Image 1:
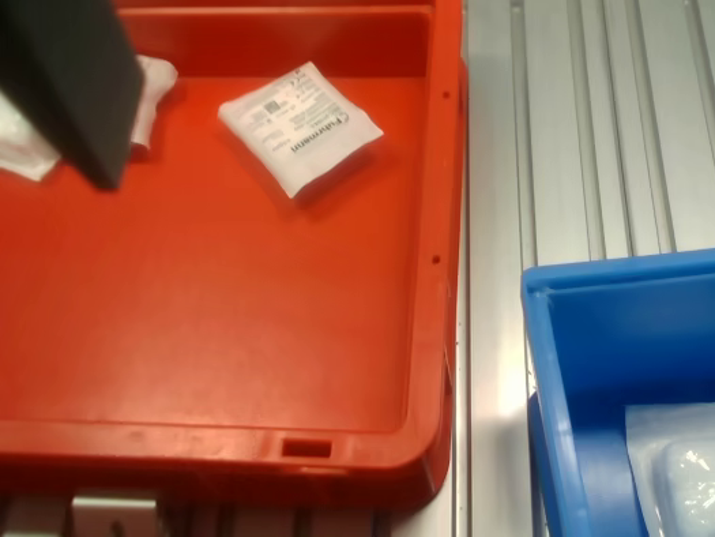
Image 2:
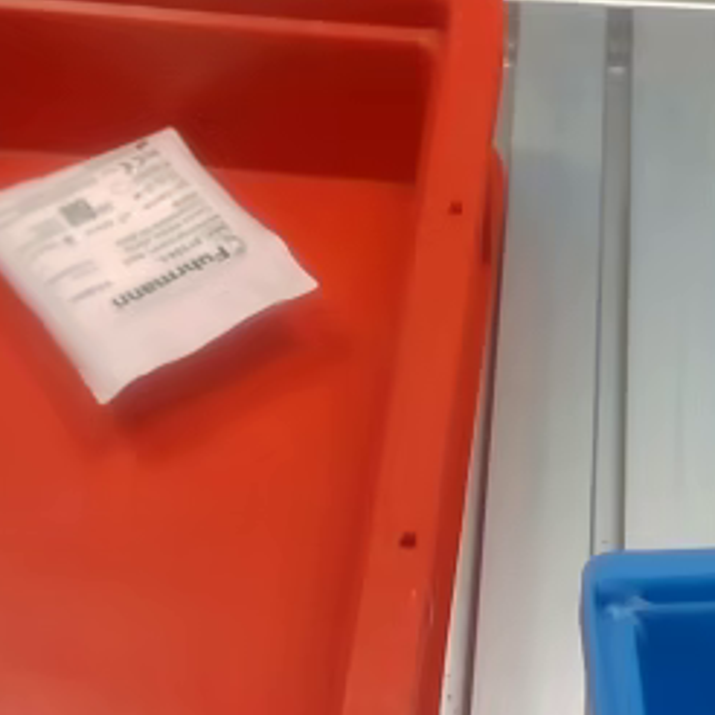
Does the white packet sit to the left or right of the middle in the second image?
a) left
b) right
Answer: a)
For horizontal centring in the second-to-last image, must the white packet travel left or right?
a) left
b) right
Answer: a)
